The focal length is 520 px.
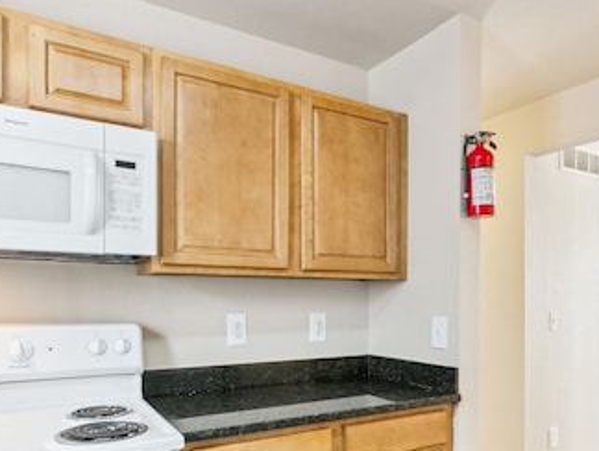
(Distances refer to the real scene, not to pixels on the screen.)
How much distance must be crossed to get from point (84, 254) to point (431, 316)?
1.40 metres

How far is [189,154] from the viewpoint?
203 cm

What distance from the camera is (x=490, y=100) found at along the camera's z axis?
3.24 metres

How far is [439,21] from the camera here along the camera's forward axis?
2357mm

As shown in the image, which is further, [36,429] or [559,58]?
[559,58]

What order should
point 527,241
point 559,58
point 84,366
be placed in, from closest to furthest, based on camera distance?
point 84,366 < point 559,58 < point 527,241

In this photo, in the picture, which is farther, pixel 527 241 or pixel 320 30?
pixel 527 241

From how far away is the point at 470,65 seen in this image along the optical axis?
2.30 m

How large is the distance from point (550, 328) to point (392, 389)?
1.53m

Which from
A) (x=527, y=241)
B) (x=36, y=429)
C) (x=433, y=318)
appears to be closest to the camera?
(x=36, y=429)

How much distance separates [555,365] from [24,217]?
9.98 feet

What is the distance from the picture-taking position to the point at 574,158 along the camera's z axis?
11.4 feet

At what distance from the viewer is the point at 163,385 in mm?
2081

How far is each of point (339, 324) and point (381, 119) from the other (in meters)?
1.00

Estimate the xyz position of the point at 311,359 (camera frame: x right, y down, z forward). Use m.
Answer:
(0.06, 0.66, 2.45)

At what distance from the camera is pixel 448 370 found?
6.94 ft

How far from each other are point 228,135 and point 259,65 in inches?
23.6

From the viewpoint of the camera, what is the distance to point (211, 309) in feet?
7.46

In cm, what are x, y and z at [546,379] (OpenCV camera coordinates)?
(160, 100, 309)

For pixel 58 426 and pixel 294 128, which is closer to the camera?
pixel 58 426

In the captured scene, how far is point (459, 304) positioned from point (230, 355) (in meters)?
1.02

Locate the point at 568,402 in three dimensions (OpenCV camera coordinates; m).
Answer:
(1.82, 1.19, 3.18)

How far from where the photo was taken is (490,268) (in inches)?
133
